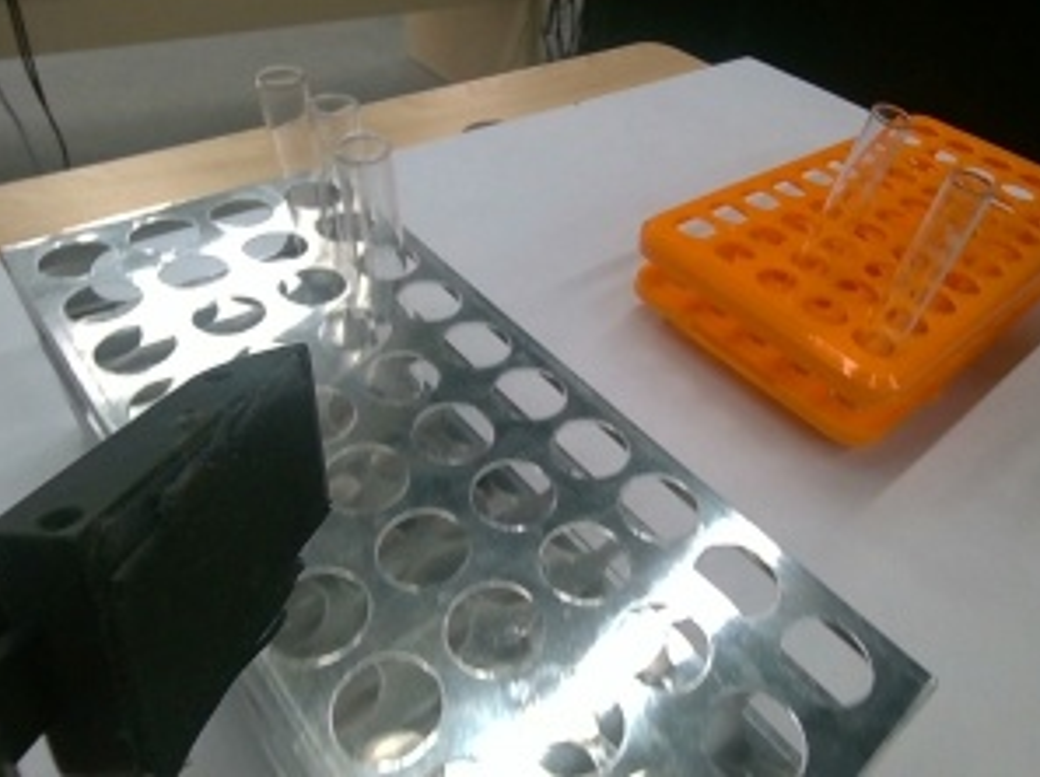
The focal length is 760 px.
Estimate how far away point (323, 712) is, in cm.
12.9
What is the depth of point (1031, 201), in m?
0.38
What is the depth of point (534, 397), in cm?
19.6
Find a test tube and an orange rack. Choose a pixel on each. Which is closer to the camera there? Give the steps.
Test tube: pixel (964, 197), depth ≈ 23.4 cm
Orange rack: pixel (761, 278), depth ≈ 30.4 cm
Comparison: 23.4 < 30.4
Answer: test tube
